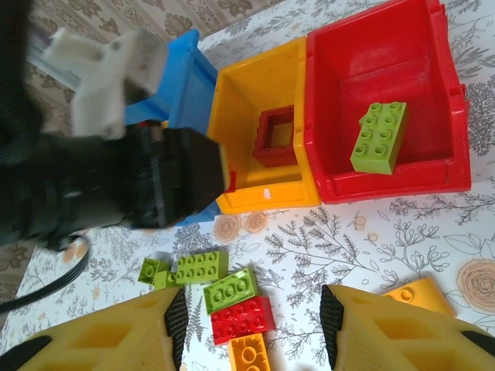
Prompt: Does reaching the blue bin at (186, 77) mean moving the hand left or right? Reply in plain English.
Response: Horizontally, the blue bin at (186, 77) is offset from the gripper to the left.

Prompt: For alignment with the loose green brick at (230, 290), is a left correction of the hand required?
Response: Yes

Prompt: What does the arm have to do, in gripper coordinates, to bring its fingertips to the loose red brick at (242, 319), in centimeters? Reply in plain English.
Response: The TCP reaches the loose red brick at (242, 319) after a tool-frame translation of 0.7 cm to the left, 17.6 cm down and 14.5 cm forward.

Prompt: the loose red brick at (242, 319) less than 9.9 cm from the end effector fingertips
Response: No

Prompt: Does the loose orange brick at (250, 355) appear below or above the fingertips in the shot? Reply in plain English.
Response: In the shot, the loose orange brick at (250, 355) is below the fingertips.

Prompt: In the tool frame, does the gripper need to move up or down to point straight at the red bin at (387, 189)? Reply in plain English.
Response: For pointing at the red bin at (387, 189), the required vertical shift in gripper coordinates is down.

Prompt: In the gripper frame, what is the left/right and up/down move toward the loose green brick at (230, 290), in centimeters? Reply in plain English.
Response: The alignment correction needed for the loose green brick at (230, 290) in the gripper's own frame is 2.0 cm to the left and 17.2 cm down.

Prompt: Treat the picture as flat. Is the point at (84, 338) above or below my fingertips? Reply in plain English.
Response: In the picture, the point at (84, 338) is below the fingertips.

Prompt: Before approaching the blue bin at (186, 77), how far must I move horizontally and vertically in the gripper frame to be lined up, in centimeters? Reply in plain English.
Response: Aligning the claw with the blue bin at (186, 77) in the tool frame takes 7.5 cm to the left and 3.6 cm up.

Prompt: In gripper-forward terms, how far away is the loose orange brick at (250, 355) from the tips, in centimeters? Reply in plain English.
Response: The fingertips would draw level with the loose orange brick at (250, 355) after a forward move of 11.5 cm.

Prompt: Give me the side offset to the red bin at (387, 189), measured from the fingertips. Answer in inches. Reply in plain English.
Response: The horizontal offset in the image from the tool tip to the red bin at (387, 189) is 4.7 in to the right.

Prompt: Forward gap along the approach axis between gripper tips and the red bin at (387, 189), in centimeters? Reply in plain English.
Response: Counting only the direction the gripper points, the red bin at (387, 189) is ahead of the jaw tips by 16.3 cm.

